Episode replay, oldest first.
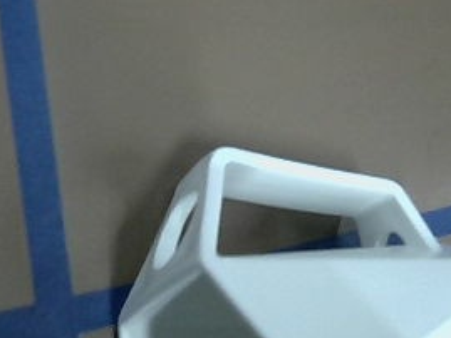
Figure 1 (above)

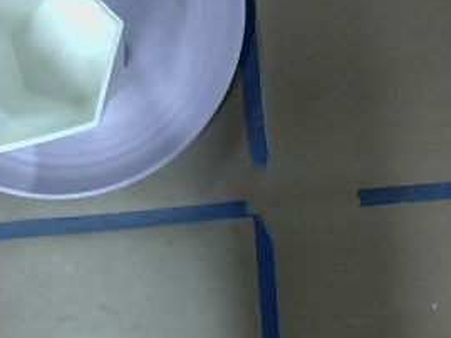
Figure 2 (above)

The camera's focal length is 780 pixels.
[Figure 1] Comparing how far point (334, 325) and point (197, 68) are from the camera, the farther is point (197, 68).
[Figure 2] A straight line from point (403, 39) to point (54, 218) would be 227mm long.
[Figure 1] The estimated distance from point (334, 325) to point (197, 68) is 87mm.
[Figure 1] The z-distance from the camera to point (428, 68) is 272mm.
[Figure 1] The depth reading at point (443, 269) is 197mm.
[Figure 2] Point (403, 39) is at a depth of 444mm.
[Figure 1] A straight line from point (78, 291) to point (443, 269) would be 94mm long.
